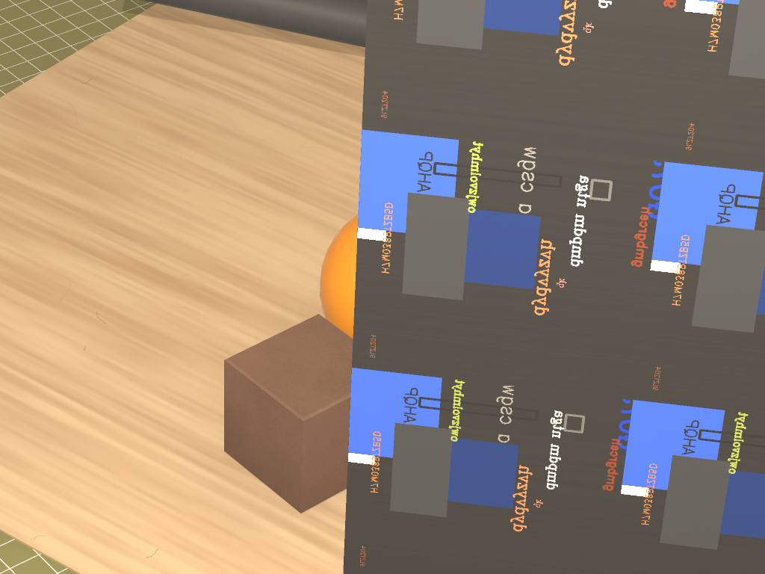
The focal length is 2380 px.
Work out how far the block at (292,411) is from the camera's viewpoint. 81.9 centimetres
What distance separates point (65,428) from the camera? 87.4 centimetres
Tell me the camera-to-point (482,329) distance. 67.0 centimetres
